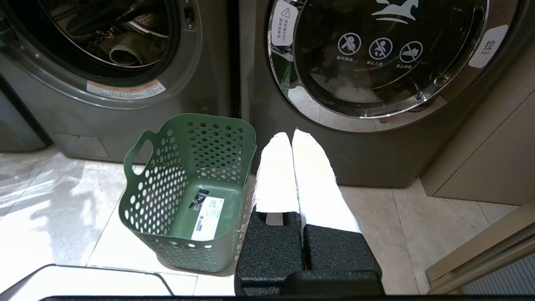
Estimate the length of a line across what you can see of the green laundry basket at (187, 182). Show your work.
True size ≈ 44.7 cm
Edge pixels: (177, 267), (196, 114)
Size in the image = √((196 − 177)² + (267 − 114)²) = 154 px
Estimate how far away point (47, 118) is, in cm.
88.8
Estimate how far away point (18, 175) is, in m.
0.983
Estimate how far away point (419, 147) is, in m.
0.873
